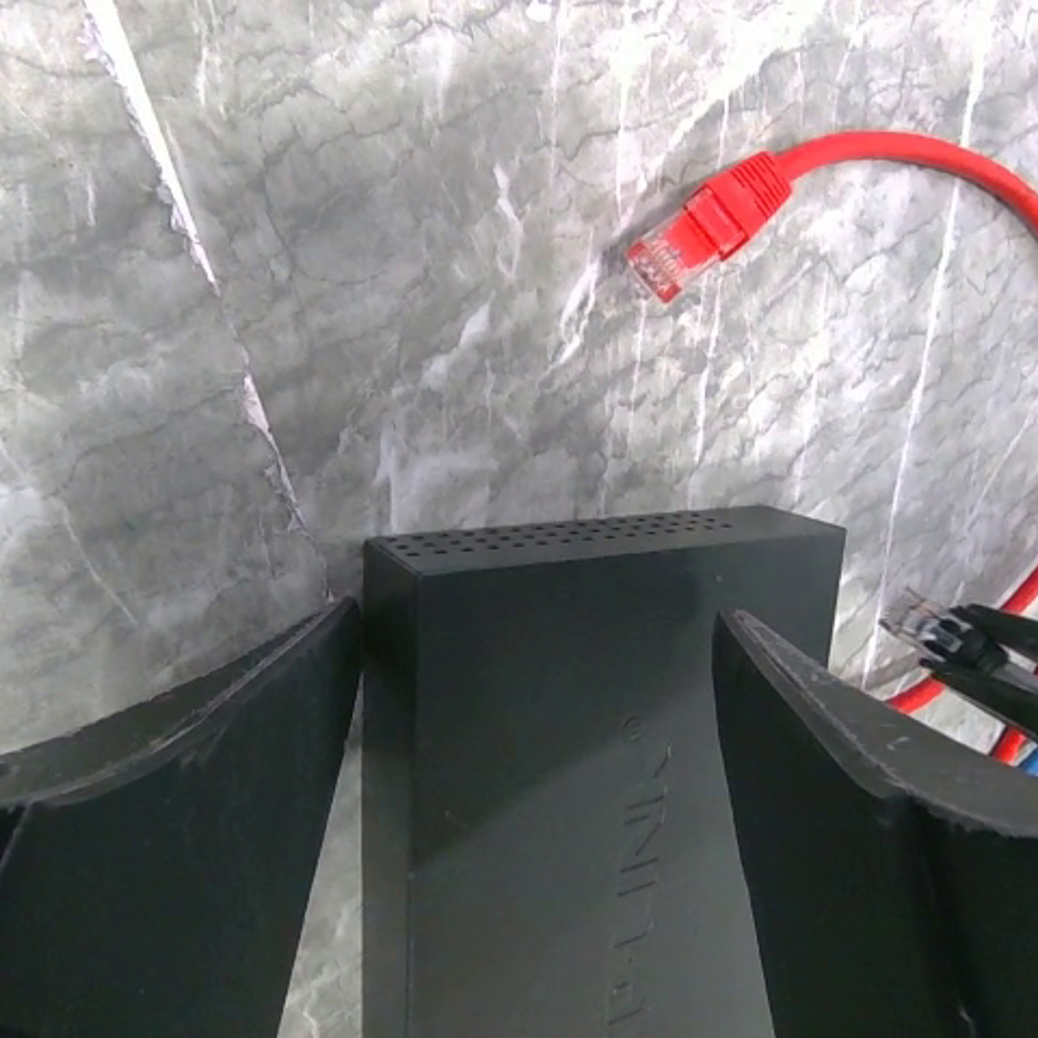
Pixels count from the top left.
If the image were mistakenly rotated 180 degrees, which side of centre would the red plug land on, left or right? left
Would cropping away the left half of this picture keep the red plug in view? yes
